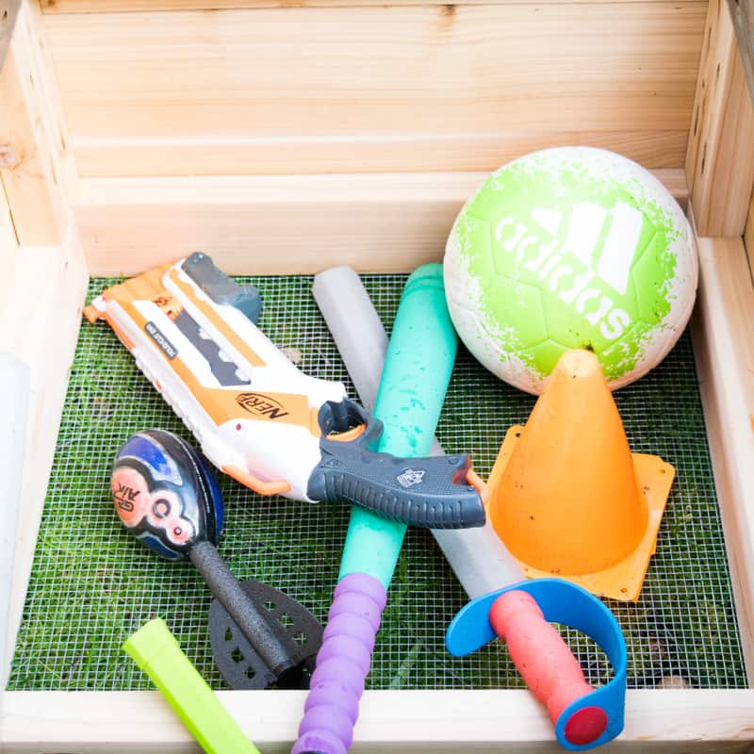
Question: dist the green and white soccer ball @ (569, 266) to the plastic gray tube @ (366, 374) (meters)? Number only.
Answer: 0.2

Question: depth of the plastic gray tube @ (366, 374)
(in meters) Number only.
Answer: 1.6

Question: How far off is the blue and black toy @ (193, 532) from whoever took this picture (meters)? Number only.
Answer: 1.4

Question: The green and white soccer ball @ (569, 266) is how far from the camera (meters)? Number only.
Answer: 1.4

Question: Range to the spot at (100, 462) (meters)? Number only.
Answer: 1.5

